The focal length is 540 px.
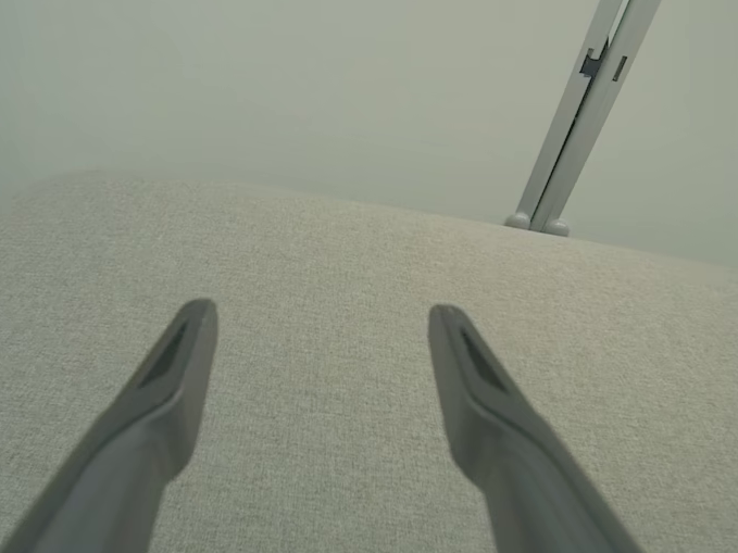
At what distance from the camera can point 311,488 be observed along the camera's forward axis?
249mm

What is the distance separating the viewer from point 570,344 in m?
0.38

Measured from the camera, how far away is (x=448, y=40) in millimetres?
765

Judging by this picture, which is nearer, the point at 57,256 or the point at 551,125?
the point at 57,256

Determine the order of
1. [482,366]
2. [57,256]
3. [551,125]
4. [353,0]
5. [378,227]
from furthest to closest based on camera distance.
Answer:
[551,125] > [353,0] > [378,227] > [57,256] > [482,366]

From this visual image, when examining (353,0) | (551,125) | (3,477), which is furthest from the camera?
(551,125)

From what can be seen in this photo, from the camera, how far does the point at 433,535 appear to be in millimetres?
245

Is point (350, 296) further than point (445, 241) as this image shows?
No

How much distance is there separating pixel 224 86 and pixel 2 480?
0.69 metres

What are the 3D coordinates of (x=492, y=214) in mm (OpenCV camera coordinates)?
(205, -104, 915)

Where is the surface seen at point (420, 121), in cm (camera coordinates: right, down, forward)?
(7.7, -23.8, 82.7)

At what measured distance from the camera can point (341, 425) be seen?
0.921 feet

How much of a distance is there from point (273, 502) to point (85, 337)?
0.500ft

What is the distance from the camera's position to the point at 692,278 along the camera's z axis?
20.72 inches

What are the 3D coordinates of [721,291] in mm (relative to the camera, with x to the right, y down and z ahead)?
(319, 14, 512)

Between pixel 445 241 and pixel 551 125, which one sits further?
pixel 551 125

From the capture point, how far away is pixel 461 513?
256 millimetres

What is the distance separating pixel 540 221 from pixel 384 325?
651mm

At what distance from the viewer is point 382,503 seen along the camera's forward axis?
9.89 inches

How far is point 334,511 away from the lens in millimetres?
242

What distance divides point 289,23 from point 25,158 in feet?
1.65

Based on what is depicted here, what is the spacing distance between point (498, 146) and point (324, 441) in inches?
27.08

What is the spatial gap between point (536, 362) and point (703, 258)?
76.1cm
